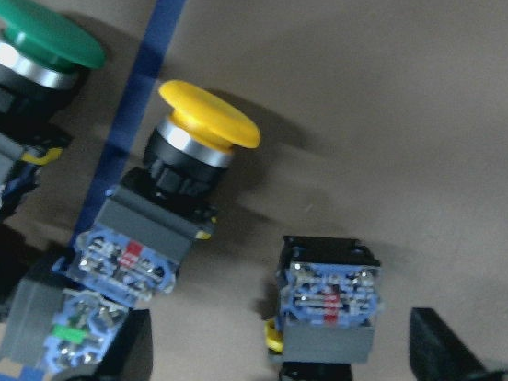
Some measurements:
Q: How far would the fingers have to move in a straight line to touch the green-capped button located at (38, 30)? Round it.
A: Measured at the fingertips, my distance to the green-capped button located at (38, 30) is 13 centimetres.
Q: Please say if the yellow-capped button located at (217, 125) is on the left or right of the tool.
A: In this image, the yellow-capped button located at (217, 125) sits on the gripper's left.
